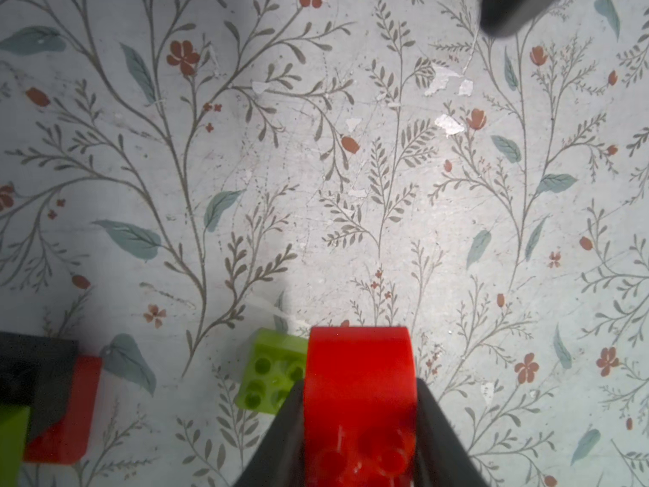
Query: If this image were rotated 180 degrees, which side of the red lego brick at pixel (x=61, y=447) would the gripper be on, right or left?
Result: left
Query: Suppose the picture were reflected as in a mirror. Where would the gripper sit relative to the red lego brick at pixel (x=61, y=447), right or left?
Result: left
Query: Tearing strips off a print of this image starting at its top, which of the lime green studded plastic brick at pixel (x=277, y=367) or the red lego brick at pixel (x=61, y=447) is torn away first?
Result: the lime green studded plastic brick
